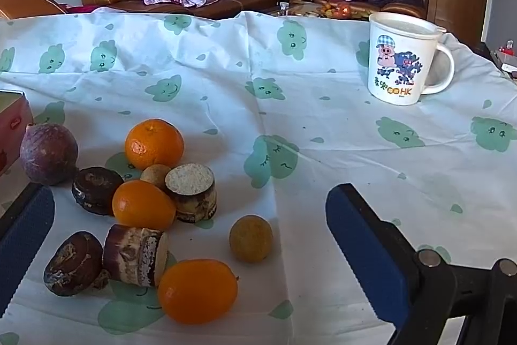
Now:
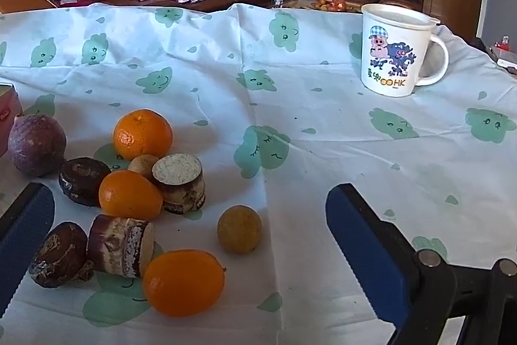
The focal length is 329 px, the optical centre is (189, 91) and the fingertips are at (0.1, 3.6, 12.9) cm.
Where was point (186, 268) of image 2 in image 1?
[199, 277]
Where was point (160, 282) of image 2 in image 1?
[175, 291]
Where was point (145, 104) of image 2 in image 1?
[154, 112]
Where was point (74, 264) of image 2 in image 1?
[90, 274]
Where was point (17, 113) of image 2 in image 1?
[28, 122]
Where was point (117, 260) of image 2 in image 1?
[132, 269]
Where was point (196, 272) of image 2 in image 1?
[209, 281]
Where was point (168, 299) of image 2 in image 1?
[182, 307]
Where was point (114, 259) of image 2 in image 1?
[130, 268]
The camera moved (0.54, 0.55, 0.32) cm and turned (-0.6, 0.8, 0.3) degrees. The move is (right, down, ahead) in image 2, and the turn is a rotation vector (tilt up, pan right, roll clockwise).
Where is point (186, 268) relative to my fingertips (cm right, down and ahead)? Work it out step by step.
Match in image 1: (199, 277)
Lens distortion: too large to triangulate
Depth by eye ~ 13.6 cm
Right of the camera ~ -0.2 cm
Down from the camera ~ 8.2 cm
Offset = (right, down, depth) - fingertips = (-0.2, 8.2, 13.6) - (0.1, 3.6, 12.9) = (-0.3, 4.6, 0.7) cm
Between the fingers? no
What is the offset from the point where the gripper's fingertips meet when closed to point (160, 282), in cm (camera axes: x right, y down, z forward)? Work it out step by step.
Match in image 1: (175, 291)
Lens distortion: too large to triangulate
Depth by eye ~ 13.1 cm
Right of the camera ~ -1.3 cm
Down from the camera ~ 8.7 cm
Offset = (right, down, depth) - fingertips = (-1.3, 8.7, 13.1) - (0.1, 3.6, 12.9) = (-1.4, 5.1, 0.2) cm
Between the fingers? no
